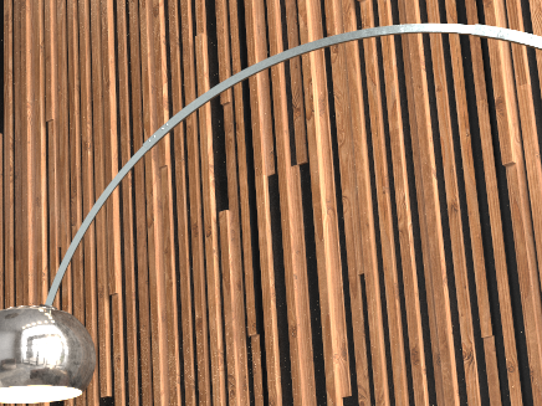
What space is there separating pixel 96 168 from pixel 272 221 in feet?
3.75

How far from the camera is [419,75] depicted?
4137 mm

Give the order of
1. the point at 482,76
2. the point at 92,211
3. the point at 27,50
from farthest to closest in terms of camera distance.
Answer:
the point at 27,50, the point at 482,76, the point at 92,211

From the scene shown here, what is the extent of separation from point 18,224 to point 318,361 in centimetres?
205

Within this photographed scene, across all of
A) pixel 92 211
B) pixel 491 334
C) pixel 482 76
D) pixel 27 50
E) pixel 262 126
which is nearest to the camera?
pixel 92 211

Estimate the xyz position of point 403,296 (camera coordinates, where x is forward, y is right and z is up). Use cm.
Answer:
(400, 49, -35)

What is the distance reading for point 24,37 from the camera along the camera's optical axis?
5819 millimetres

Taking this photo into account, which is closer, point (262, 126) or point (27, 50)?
point (262, 126)

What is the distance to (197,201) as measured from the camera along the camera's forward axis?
4787 millimetres

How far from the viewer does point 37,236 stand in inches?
214

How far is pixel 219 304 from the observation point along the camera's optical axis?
4588 millimetres

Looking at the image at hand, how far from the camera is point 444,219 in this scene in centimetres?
396

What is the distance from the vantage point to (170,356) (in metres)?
4.69

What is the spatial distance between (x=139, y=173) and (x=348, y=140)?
117cm

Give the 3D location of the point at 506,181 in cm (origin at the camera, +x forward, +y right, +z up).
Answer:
(382, 84, 8)

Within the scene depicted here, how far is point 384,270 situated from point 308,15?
1178 millimetres

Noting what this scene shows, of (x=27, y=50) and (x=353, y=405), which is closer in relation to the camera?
(x=353, y=405)

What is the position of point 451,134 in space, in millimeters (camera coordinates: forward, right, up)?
(4019, 670, 253)

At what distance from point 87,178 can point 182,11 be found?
0.90 m

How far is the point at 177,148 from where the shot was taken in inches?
195

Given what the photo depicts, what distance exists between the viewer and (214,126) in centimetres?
485

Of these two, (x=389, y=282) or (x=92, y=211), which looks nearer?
(x=92, y=211)

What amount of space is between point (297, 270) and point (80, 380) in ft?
5.76
